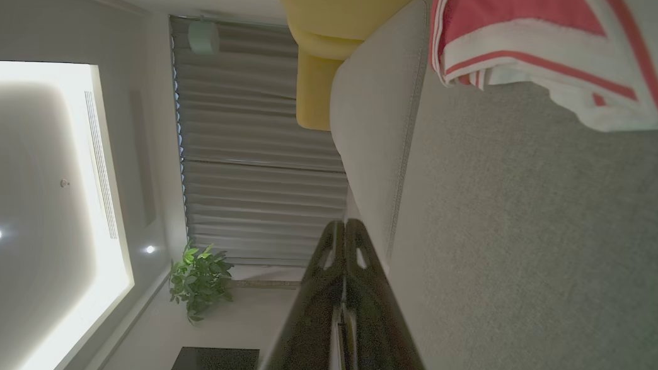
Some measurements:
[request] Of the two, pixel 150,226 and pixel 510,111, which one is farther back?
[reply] Pixel 150,226 is the more distant one.
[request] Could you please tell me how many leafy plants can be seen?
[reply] There is one leafy plant in view.
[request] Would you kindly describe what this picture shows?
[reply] A dark gripper reaches over a grey fabric surface with a folded red and white cloth on it, in a room with grey curtains, a leafy green plant and a lit ceiling, all seen sideways.
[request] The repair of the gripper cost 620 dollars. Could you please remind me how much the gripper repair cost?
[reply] The gripper repair cost 620 dollars.
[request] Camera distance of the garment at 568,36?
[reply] The depth is 11.7 centimeters.
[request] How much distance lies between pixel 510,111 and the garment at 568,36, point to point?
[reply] I'd say 8.0 centimeters.
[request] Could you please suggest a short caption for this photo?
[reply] Sideways view across a grey sofa
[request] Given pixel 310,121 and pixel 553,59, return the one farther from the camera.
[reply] It's pixel 310,121.
